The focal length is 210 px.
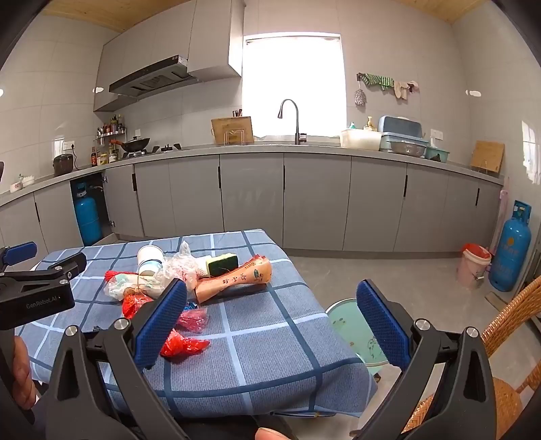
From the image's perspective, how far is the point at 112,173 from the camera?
1.468 metres

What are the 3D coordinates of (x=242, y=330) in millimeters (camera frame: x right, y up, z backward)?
(-48, -178, -313)

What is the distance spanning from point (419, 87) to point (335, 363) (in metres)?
2.272

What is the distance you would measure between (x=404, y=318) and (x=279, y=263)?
454mm

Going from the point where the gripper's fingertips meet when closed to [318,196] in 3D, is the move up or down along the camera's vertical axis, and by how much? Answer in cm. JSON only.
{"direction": "up", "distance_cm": 20.4}

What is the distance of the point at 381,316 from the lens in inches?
3.16

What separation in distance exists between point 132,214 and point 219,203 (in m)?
0.910

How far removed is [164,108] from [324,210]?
1904 mm

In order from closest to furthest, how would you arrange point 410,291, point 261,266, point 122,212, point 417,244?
point 261,266
point 410,291
point 417,244
point 122,212

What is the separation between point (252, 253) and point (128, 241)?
177.9cm

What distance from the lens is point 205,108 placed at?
1714mm

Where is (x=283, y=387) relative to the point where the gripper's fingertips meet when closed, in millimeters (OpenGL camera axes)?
(16, -184, -88)

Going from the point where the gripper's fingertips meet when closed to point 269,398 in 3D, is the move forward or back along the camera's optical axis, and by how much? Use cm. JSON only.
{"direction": "forward", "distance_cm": 7.6}

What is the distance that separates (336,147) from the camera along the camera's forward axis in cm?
116.9

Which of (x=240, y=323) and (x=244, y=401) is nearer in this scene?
(x=244, y=401)

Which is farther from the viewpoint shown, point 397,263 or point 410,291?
point 397,263

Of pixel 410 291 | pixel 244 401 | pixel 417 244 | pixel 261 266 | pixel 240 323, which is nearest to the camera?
pixel 244 401

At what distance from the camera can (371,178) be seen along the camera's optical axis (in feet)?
3.950

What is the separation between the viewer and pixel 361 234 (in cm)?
134.4

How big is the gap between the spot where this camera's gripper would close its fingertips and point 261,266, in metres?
0.286

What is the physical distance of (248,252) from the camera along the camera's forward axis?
22.51 inches

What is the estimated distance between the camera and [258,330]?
1.023 ft

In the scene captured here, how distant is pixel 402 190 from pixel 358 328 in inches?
41.71

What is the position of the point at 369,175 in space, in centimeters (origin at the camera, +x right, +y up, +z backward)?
(62.1, 30.0, -120.2)

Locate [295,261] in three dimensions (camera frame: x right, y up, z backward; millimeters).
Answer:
(172, -271, -1447)

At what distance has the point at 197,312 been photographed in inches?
12.60
